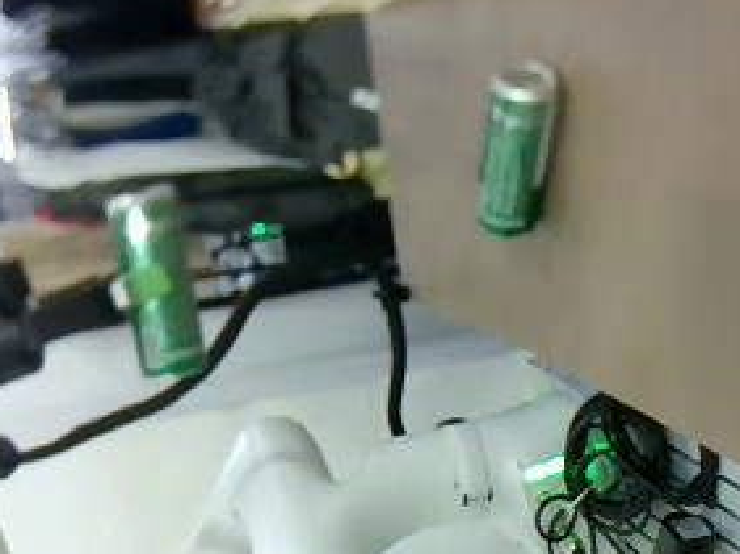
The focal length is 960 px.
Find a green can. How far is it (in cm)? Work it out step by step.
Position in the image: (145, 219)
Edges: (126, 290), (190, 276)
Apparent span = √((190 - 126)² + (290 - 276)²) = 66 px
Actual span ≈ 5.0 cm
Distance = focal length · actual span / apparent span = 960 · 5.0 / 66 = 72.7 cm
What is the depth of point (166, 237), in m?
0.696
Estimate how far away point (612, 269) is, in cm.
65.2
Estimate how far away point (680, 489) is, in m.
0.830
